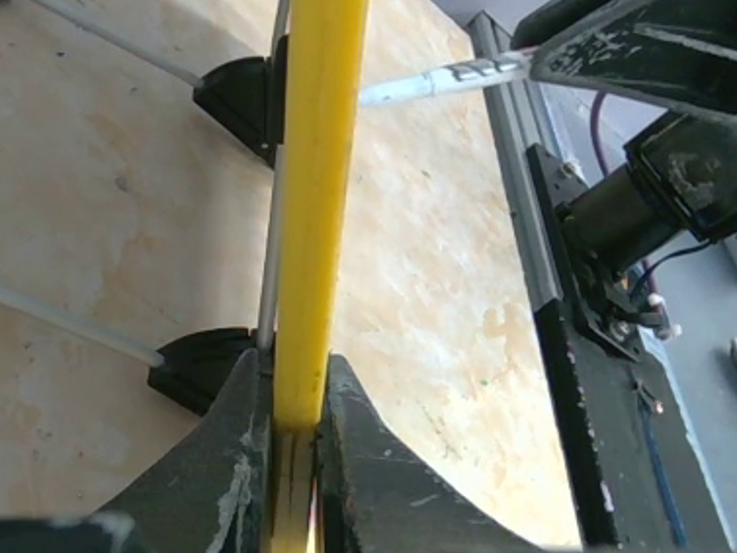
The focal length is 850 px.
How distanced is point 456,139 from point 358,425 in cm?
48.3

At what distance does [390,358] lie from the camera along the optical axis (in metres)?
0.373

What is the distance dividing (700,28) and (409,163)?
228mm

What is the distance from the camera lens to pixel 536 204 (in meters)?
0.596

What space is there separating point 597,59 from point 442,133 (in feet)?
0.908

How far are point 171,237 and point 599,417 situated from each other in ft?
0.915

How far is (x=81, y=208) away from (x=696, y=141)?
401 millimetres

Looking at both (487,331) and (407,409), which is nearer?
(407,409)

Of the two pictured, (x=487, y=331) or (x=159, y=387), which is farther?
(x=487, y=331)

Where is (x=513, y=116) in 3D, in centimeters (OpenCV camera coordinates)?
(11.2, -12.7, 67.8)

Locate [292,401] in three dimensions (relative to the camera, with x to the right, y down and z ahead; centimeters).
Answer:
(-1.0, 1.6, 11.1)

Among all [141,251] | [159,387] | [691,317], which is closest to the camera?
[159,387]

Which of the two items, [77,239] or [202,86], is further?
[202,86]

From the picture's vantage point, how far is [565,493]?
0.418 metres

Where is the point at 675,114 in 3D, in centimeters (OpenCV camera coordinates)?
(19.3, -10.3, 55.2)

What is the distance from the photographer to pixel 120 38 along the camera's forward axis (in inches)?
13.93

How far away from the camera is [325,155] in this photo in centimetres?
8.3

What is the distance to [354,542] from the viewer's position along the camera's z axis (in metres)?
0.082

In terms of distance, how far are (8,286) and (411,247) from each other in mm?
239

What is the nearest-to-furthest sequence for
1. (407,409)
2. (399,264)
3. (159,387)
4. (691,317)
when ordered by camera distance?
(159,387) → (407,409) → (399,264) → (691,317)

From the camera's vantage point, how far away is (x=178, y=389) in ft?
0.866

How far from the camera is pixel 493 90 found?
0.705 meters

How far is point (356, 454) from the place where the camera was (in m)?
0.107
